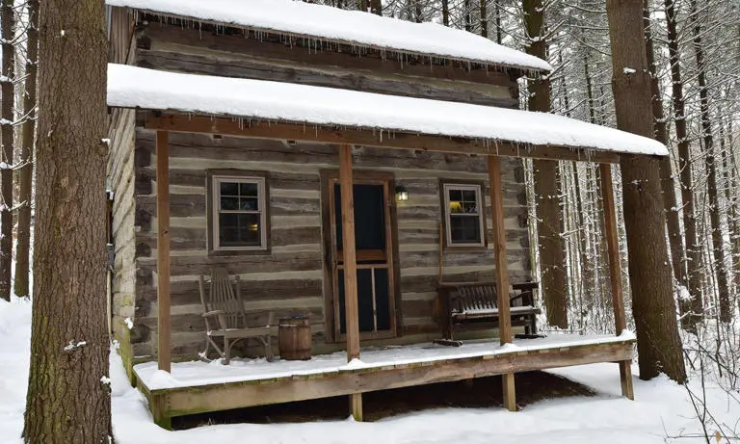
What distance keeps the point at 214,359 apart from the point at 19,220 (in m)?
8.45

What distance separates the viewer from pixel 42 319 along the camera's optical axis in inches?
167

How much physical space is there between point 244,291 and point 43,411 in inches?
148

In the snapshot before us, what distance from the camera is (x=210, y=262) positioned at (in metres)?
7.71

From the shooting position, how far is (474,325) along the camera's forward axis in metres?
9.32

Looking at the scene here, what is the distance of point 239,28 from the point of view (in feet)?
27.5

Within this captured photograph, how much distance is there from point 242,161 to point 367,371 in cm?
338

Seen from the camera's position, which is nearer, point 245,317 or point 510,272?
point 245,317

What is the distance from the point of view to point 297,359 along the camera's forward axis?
7.20m

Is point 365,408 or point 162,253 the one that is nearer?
point 162,253

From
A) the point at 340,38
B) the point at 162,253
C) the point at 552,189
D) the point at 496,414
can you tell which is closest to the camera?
the point at 162,253

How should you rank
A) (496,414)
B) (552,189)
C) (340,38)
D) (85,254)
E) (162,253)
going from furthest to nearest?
(552,189) → (340,38) → (496,414) → (162,253) → (85,254)

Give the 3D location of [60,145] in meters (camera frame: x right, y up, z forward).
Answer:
(-2.24, 0.55, 4.29)

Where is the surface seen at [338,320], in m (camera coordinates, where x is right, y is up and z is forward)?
(-0.44, -1.38, 8.35)

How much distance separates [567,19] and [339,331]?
9590 millimetres

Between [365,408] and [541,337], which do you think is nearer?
[365,408]

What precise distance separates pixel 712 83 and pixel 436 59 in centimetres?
761

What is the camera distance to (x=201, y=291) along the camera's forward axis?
24.0 ft

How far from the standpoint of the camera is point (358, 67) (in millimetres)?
9367

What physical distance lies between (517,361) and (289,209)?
3.64 metres

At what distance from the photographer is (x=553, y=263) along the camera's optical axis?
1208 cm

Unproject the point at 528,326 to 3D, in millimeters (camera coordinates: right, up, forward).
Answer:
(2435, -1598, 9125)

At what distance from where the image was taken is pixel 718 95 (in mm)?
15820
